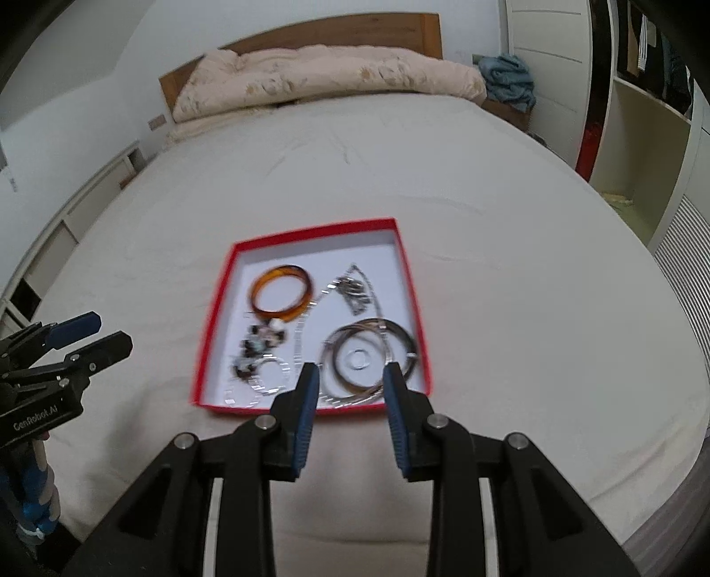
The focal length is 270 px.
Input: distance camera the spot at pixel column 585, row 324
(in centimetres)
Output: 22.4
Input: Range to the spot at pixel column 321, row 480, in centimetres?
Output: 18.0
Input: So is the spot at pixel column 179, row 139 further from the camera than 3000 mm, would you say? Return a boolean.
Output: false
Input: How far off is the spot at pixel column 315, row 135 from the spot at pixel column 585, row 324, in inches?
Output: 30.4
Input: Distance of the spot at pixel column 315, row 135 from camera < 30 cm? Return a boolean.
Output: false
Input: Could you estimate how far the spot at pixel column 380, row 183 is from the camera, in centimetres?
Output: 43.9
